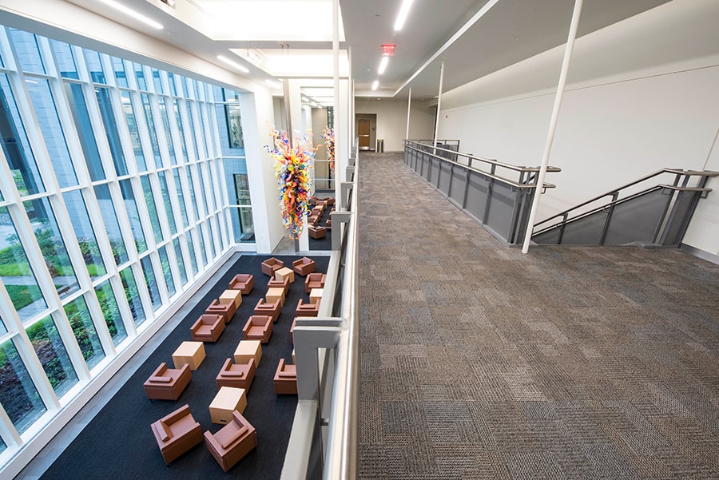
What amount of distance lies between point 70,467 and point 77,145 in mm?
4683

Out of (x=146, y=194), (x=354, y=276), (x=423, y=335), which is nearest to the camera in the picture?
(x=354, y=276)

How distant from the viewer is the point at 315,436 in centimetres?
78

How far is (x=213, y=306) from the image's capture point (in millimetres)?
7055

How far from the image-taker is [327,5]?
567 centimetres

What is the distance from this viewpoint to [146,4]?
366 centimetres

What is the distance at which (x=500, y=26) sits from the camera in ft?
16.0

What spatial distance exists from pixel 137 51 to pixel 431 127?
57.4 ft

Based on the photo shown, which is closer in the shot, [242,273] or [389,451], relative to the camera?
[389,451]

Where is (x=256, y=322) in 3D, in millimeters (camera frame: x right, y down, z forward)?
(-2191, 1756, 6555)

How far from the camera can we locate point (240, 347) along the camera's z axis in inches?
222

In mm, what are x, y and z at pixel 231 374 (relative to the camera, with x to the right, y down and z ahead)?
(-2104, 2215, 5039)

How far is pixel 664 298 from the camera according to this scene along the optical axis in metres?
2.80

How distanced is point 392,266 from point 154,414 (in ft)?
14.7

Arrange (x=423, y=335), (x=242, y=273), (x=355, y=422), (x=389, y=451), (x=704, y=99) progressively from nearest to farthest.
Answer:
(x=355, y=422), (x=389, y=451), (x=423, y=335), (x=704, y=99), (x=242, y=273)

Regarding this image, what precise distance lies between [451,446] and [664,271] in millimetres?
3438

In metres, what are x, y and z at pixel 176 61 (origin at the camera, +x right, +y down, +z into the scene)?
(-3.41, -3.31, 5.71)

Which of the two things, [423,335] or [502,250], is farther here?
[502,250]

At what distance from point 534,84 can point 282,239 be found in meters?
9.68

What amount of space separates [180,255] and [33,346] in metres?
4.23

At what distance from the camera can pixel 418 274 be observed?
10.5 ft

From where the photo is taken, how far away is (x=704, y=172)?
3.65 m

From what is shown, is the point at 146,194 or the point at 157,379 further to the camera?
the point at 146,194
